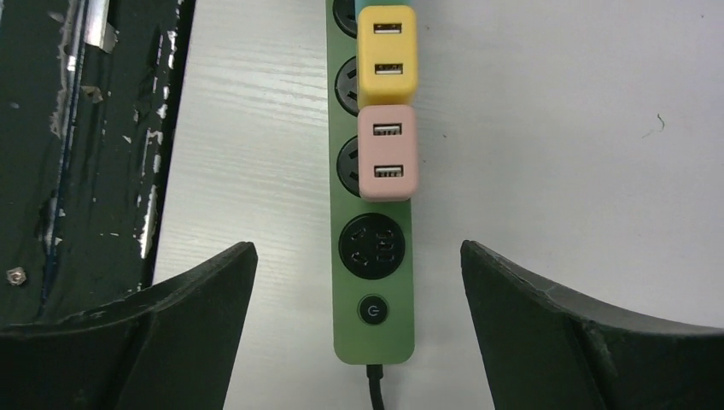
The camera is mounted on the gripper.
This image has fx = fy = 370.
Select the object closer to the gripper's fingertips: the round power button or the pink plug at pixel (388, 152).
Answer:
the pink plug
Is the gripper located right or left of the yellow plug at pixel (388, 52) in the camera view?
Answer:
left
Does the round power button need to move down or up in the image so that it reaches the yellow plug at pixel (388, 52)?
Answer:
up
